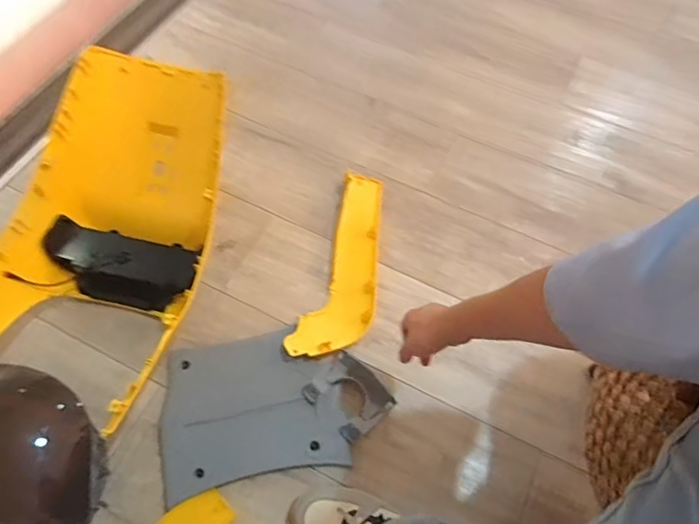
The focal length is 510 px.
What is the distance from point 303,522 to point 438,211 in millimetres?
653

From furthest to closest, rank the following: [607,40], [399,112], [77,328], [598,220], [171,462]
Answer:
[607,40]
[399,112]
[598,220]
[77,328]
[171,462]

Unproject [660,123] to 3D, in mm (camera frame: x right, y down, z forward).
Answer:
(734, -326, 1277)

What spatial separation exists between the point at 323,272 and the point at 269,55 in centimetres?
65.4

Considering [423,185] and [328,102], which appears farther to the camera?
[328,102]

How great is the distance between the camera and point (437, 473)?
2.689 feet

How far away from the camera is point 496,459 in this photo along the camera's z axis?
2.745 ft

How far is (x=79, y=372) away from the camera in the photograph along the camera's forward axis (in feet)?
2.765

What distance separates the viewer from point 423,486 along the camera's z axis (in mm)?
799

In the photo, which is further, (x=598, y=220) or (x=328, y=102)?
(x=328, y=102)

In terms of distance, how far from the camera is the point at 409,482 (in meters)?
0.800

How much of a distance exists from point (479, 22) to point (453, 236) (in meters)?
0.715

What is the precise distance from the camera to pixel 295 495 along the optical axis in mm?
777

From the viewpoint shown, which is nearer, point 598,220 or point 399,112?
point 598,220

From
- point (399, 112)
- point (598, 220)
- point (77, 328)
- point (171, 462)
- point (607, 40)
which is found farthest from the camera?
point (607, 40)

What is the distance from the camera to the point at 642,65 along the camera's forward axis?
1.391m

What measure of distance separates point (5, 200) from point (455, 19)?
118.8cm

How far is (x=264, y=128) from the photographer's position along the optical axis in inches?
46.14

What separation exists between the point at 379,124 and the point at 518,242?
418mm

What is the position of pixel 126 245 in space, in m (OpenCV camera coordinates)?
(-0.399, -0.030, 0.903)

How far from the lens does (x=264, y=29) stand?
4.506 feet

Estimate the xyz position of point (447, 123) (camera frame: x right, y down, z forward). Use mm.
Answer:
(225, -320, 1226)

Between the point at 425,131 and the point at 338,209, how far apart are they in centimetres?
32.0
